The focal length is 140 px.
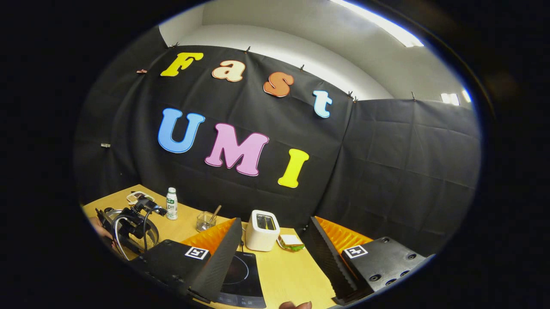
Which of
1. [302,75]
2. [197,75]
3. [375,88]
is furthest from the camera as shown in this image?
[375,88]

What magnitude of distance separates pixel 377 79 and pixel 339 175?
2.378 m

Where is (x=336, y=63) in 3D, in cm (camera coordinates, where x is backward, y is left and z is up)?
(-143.6, -89.8, 159.2)

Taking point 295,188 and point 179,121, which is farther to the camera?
point 295,188

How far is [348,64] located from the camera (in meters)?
1.533

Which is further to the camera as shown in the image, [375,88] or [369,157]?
[375,88]

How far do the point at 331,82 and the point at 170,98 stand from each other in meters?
1.396

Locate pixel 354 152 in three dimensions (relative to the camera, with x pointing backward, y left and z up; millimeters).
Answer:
(-959, -619, 45)

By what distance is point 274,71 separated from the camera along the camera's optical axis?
0.909 m

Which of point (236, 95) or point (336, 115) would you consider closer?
point (236, 95)

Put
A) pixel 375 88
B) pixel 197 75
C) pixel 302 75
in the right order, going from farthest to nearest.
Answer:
1. pixel 375 88
2. pixel 302 75
3. pixel 197 75

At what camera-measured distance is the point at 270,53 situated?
3.316 ft

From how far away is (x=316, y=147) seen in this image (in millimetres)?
1028

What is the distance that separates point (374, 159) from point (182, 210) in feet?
4.347

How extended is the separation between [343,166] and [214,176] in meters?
0.968

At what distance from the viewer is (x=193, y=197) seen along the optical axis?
823mm

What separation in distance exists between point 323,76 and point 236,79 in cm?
83.0

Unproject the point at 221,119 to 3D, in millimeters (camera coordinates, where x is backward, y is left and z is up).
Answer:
(-856, 366, 298)

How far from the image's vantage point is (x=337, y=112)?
3.492 feet

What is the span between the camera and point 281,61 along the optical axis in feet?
3.022

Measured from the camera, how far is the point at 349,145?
3.339ft

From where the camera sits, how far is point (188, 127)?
77.1cm

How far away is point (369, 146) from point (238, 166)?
96.5cm
